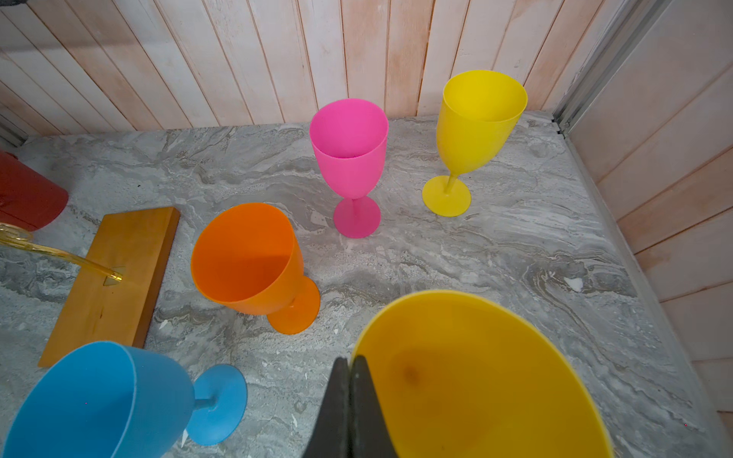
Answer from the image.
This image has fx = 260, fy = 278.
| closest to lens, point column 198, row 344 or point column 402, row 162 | Point column 198, row 344 |
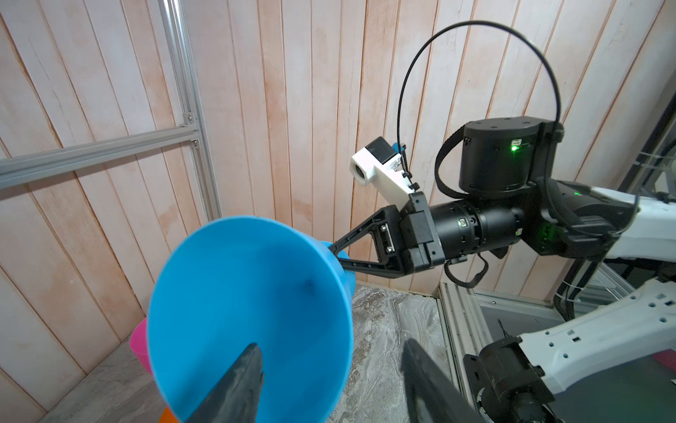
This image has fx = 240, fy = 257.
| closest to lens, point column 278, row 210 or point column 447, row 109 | Point column 447, row 109 |
